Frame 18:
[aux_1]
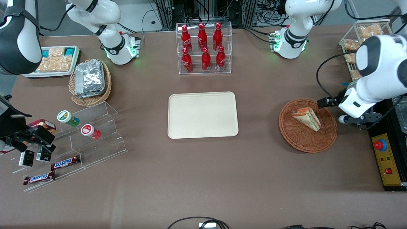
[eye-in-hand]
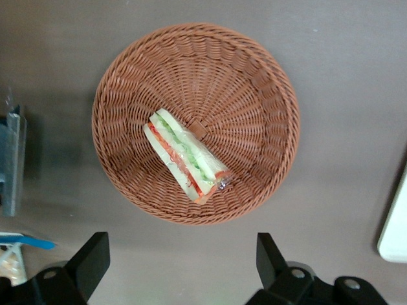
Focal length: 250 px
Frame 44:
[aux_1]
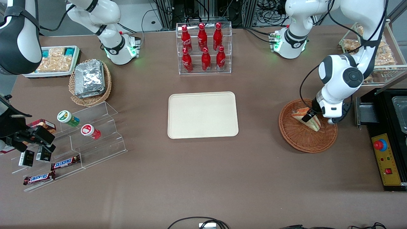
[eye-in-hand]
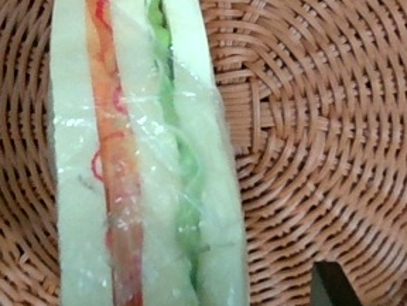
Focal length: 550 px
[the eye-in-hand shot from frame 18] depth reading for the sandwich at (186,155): 32.5 cm
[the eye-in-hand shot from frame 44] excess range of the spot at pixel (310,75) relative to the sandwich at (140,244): 7.7 cm
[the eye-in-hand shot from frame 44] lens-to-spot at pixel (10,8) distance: 21.0 cm
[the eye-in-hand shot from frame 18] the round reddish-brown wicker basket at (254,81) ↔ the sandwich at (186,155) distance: 14.7 cm
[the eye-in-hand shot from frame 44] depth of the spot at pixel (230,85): 21.4 cm
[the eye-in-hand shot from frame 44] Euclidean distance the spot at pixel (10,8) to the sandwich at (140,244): 12.3 cm
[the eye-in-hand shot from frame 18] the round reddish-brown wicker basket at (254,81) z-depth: 36.3 cm
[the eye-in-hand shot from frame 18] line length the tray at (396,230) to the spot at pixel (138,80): 51.8 cm
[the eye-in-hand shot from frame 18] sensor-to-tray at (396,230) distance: 45.2 cm
